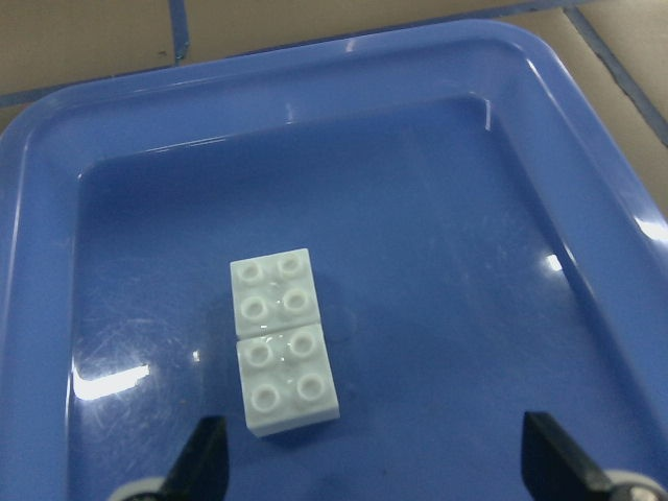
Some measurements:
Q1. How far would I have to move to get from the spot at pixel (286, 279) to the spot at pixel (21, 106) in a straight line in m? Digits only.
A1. 0.206

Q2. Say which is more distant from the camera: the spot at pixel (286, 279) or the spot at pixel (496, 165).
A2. spot at pixel (496, 165)

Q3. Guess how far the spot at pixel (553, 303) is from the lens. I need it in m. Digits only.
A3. 0.207

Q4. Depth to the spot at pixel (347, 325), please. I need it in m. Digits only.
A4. 0.207

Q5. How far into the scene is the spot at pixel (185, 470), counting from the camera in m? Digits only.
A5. 0.114

